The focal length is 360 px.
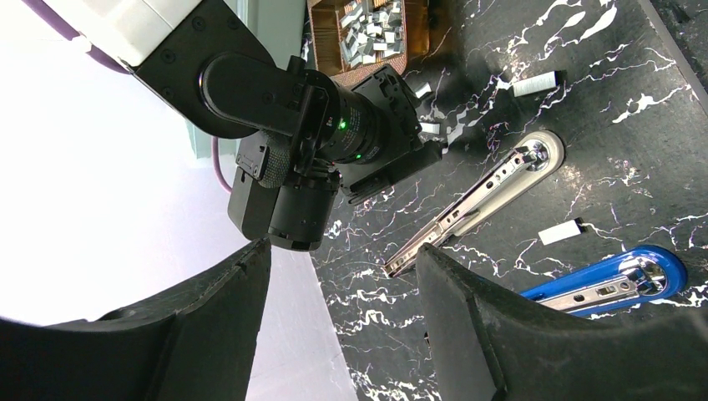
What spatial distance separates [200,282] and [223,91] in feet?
0.40

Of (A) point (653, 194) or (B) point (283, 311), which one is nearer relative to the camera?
(A) point (653, 194)

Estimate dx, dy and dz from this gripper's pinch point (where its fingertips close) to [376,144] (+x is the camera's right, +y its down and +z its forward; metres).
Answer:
(0.026, -0.066, 0.146)

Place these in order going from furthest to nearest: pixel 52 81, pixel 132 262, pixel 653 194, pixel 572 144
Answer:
pixel 52 81, pixel 132 262, pixel 572 144, pixel 653 194

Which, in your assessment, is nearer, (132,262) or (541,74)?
(541,74)

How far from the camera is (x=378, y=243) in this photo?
0.56 metres

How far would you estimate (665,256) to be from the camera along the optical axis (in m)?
0.24

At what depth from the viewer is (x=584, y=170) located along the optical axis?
0.28 metres

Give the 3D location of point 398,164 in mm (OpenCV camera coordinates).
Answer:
(48, -37, 337)

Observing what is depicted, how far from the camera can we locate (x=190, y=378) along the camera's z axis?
0.243 feet

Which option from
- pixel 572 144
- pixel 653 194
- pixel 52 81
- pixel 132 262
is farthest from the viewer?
pixel 52 81

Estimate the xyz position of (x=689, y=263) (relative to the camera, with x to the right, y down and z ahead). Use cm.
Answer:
(22.7, 4.0, 23.7)

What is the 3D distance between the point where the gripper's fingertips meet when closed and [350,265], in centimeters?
51.8

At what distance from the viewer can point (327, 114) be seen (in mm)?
228

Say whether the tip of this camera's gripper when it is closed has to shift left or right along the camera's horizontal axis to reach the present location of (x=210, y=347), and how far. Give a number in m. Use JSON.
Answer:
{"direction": "left", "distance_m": 0.030}

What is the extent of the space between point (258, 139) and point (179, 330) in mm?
175

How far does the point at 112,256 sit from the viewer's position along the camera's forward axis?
0.67 m

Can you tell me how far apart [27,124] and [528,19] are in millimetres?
859

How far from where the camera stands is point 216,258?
74.9cm

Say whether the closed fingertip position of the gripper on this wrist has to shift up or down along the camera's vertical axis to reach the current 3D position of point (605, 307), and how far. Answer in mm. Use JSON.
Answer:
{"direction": "down", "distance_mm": 65}

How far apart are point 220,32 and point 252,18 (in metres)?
0.42

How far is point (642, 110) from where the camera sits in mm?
241

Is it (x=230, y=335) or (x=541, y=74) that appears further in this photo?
(x=541, y=74)

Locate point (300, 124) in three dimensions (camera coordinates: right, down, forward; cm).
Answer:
(-2.8, -4.8, 21.8)

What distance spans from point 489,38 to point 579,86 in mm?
95

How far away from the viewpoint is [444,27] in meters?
0.36

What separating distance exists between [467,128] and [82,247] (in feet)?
2.28
